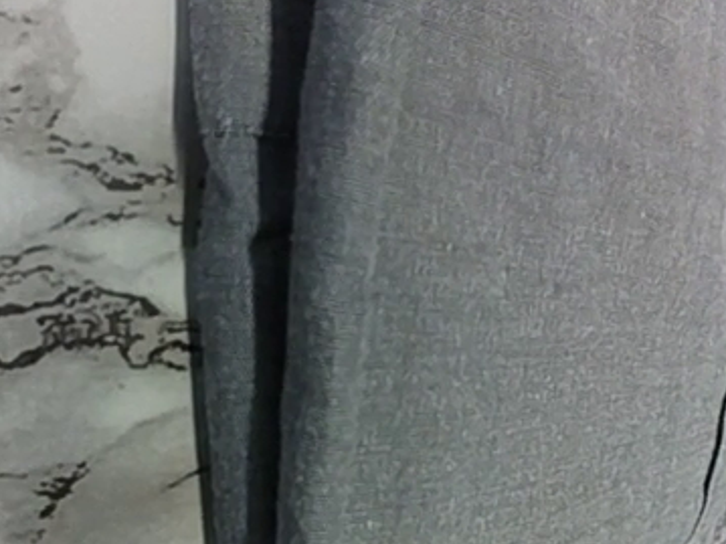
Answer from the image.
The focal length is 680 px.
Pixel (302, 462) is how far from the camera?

approx. 3.3 inches

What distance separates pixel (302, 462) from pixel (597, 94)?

approx. 3.6 inches

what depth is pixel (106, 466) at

approx. 2.9 inches

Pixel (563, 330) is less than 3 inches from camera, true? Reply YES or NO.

NO

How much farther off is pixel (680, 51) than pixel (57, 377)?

approx. 3.7 inches

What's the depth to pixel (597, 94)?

approx. 5.1 inches

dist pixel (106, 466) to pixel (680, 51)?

approx. 6.5 inches

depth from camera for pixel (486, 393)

approx. 4.5 inches

